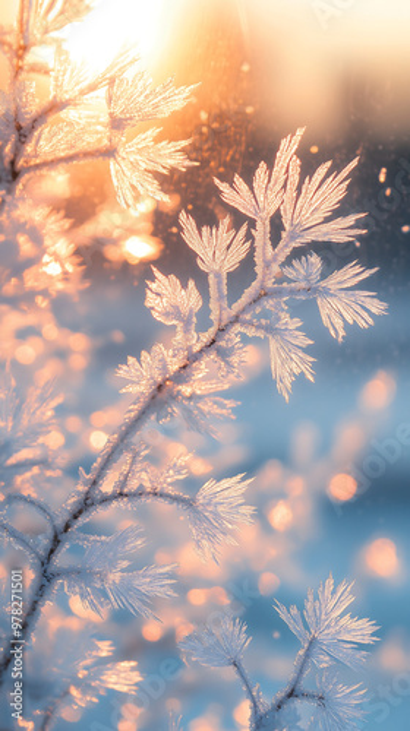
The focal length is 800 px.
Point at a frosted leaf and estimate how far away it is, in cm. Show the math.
Location: (114, 578)
Edge pixels: (60, 570), (170, 582)
Span in pixels = √((170 − 60)² + (582 − 570)²) = 111 px
Real span ≈ 2.4 cm
Distance from the camera = focal length × real span / span in pixels = 800 × 2.4 / 111 = 17.3 cm
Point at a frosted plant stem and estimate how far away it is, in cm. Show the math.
Location: (66, 161)
Edge pixels: (19, 171), (114, 151)
Span in pixels = √((114 − 19)² + (171 − 151)²) = 97 px
Real span ≈ 2.1 cm
Distance from the camera = focal length × real span / span in pixels = 800 × 2.1 / 97 = 17.3 cm
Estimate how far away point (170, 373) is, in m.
0.169
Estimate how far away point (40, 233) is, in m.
0.202
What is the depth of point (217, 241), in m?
0.166
